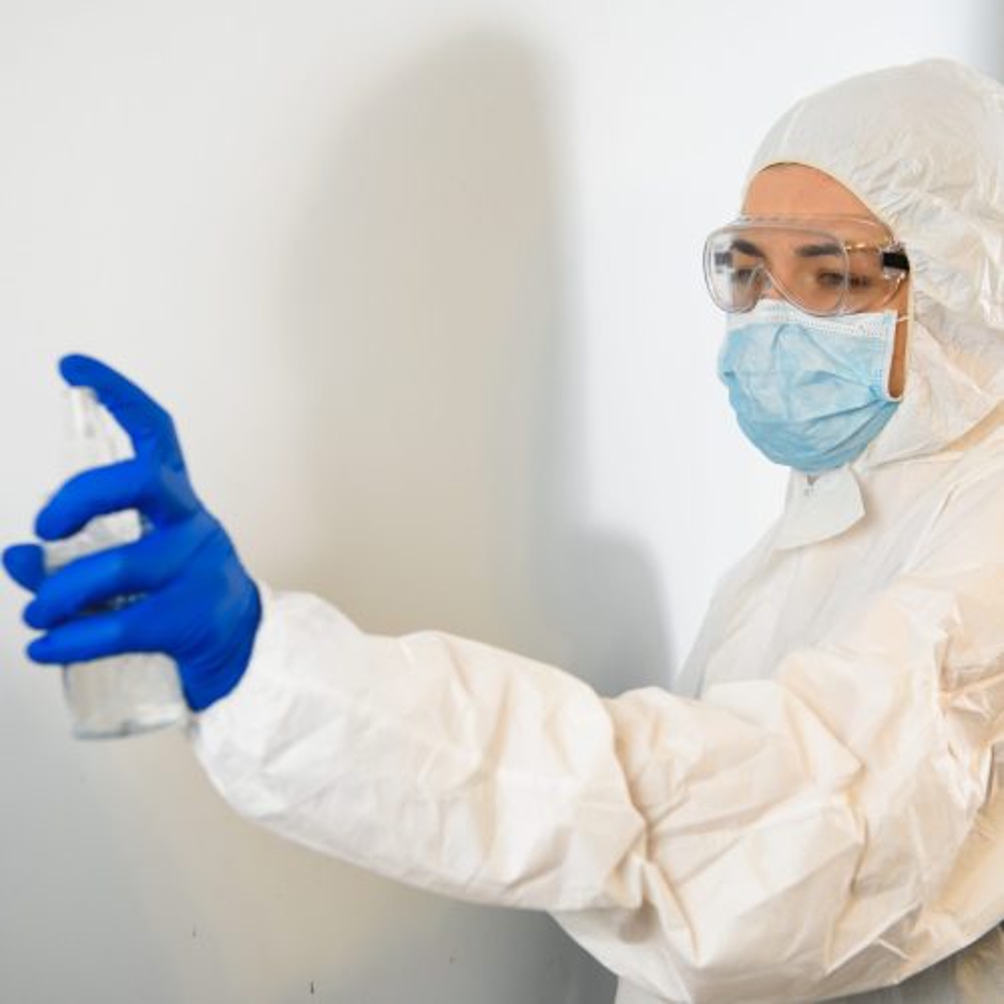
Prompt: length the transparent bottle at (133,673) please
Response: Approximately 0.18 m

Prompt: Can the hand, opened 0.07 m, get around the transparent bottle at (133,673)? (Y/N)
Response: Y

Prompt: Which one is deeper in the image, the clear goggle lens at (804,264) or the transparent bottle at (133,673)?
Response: The clear goggle lens

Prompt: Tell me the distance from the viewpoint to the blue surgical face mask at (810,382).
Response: Approximately 1.38 m

